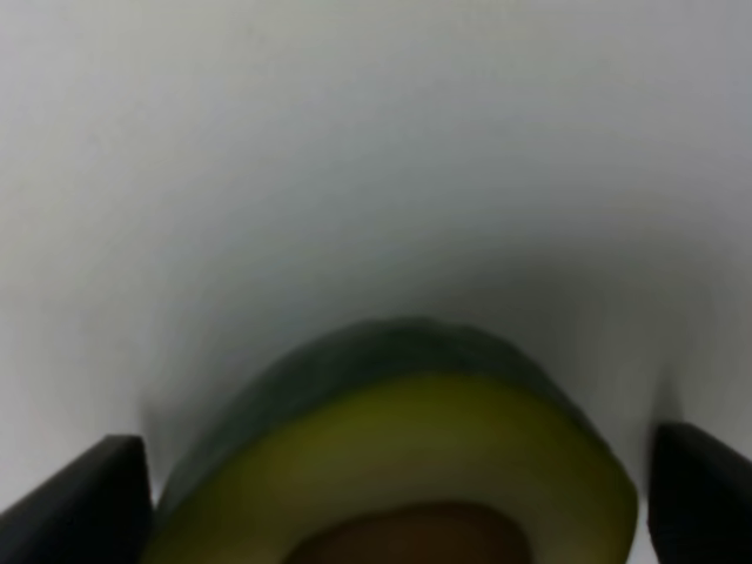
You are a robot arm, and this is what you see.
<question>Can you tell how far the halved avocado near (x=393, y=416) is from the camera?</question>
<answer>Around 9.0 cm.</answer>
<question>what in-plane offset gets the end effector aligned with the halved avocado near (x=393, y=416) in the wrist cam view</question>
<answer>Needs 0.1 cm to the left and 2.3 cm up to point at the halved avocado near (x=393, y=416).</answer>
